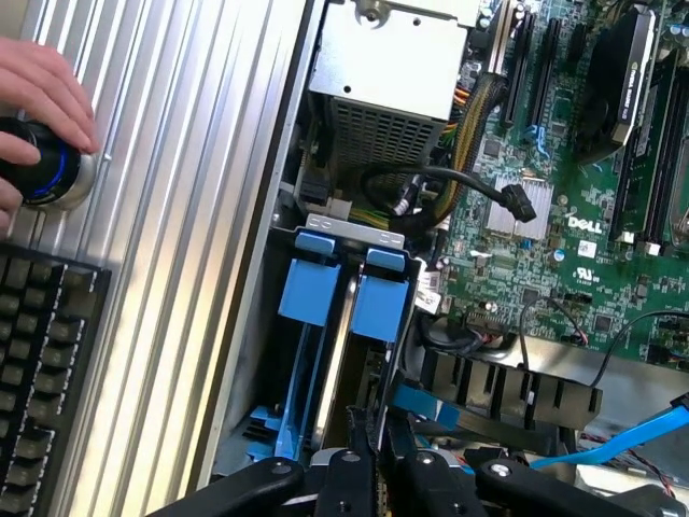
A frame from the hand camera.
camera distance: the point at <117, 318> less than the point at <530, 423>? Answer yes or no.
No
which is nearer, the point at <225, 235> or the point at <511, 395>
The point at <511, 395>
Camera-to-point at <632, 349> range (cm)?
32.3 centimetres
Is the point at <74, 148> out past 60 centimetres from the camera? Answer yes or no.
No
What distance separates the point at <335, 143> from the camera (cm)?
23.0 centimetres
